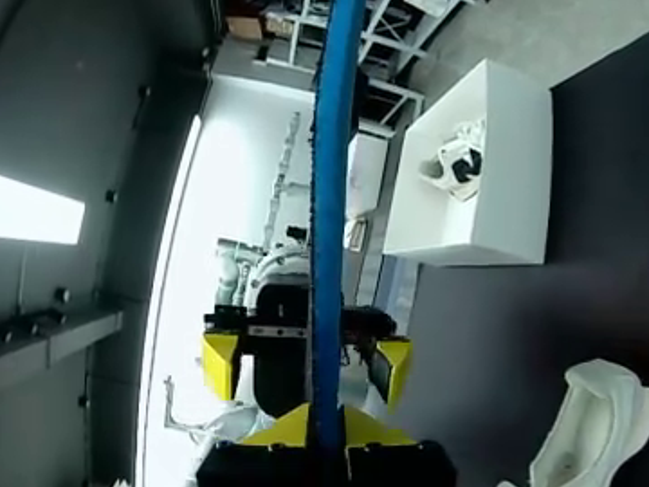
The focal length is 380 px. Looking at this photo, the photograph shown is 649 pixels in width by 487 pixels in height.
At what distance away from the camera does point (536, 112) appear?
0.515 meters

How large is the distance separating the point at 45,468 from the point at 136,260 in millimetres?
2956

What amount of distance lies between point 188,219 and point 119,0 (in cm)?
289.0

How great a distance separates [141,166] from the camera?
4.560 m

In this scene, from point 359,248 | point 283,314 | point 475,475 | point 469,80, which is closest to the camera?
point 283,314

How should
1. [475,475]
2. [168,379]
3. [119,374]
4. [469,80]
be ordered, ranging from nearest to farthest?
[475,475] → [469,80] → [168,379] → [119,374]

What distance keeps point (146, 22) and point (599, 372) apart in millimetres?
5148

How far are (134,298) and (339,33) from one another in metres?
5.144

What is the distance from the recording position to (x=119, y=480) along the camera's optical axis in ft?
12.337

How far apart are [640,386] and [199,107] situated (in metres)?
5.284

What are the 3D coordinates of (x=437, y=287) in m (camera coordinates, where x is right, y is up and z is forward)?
(0.261, -0.100, 0.846)

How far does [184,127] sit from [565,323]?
5068mm

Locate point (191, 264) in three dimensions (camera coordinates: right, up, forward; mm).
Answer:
(-1711, -254, 4683)

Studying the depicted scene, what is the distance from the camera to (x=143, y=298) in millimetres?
4531

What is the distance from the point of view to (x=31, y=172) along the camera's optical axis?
256.1 centimetres

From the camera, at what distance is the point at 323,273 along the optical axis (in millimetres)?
90

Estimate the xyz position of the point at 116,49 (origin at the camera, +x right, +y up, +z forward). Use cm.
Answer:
(-229.6, 218.5, 334.4)

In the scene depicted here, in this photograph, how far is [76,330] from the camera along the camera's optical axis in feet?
10.486

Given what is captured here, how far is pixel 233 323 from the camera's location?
0.805 ft

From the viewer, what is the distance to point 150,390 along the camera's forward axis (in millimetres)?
4518

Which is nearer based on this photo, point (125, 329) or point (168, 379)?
point (168, 379)

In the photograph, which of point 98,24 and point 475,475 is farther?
point 98,24
